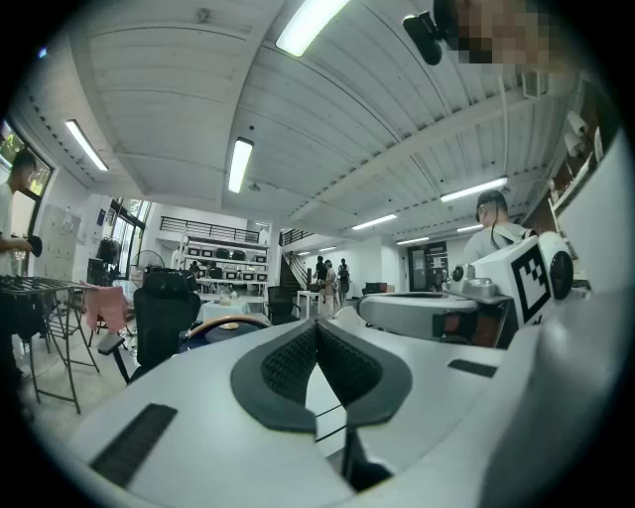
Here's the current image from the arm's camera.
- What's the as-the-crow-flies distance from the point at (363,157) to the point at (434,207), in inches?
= 101.0
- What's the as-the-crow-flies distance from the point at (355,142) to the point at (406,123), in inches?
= 26.9
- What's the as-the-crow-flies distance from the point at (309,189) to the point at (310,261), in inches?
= 139.7
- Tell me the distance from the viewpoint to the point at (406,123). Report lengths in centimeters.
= 128.9
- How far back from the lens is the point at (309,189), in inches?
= 112.6
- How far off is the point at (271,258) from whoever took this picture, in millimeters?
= 3700
